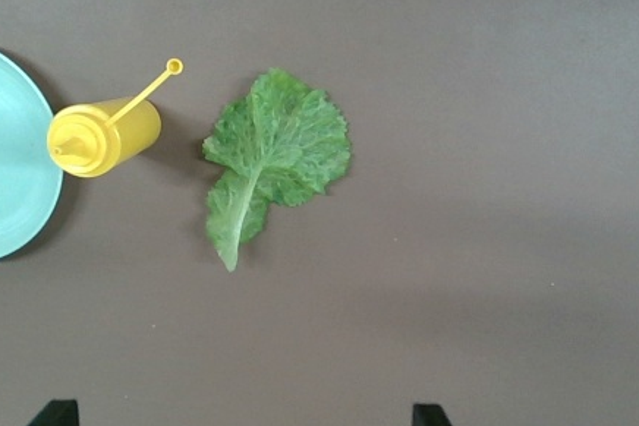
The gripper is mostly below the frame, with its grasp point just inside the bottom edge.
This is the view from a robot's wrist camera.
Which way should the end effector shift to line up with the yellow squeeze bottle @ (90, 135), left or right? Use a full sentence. To reach the yellow squeeze bottle @ (90, 135), the hand has to go left.
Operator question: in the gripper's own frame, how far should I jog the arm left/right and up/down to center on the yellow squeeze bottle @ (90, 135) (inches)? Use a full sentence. In the gripper's frame, pointing the fingers straight at the yellow squeeze bottle @ (90, 135) calls for a shift of 4.3 in to the left and 3.3 in up.
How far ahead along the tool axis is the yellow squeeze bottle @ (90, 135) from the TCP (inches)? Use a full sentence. The forward offset of the yellow squeeze bottle @ (90, 135) from the gripper's fingertips along the gripper's pointing direction is 7.8 in.
